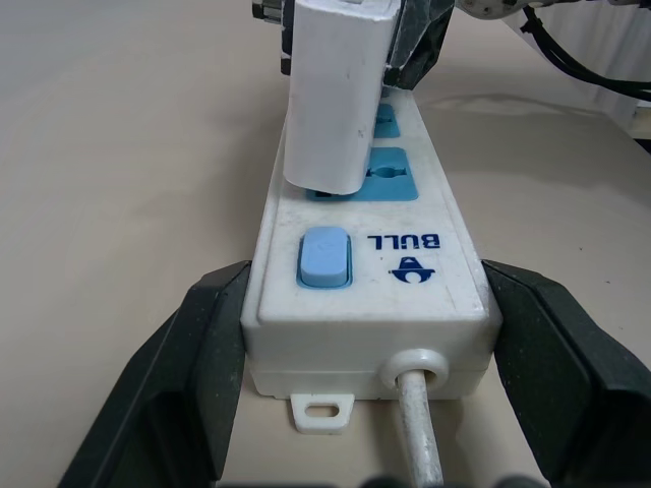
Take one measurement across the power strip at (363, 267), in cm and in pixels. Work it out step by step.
Real size ≈ 6.2 cm
Opposite edges: (242, 314), (466, 228)
Size in pixels = √((466 − 242)² + (314 − 228)²) = 240 px
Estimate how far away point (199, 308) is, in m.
0.077
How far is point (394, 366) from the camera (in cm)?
9.2
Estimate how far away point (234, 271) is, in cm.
9.5
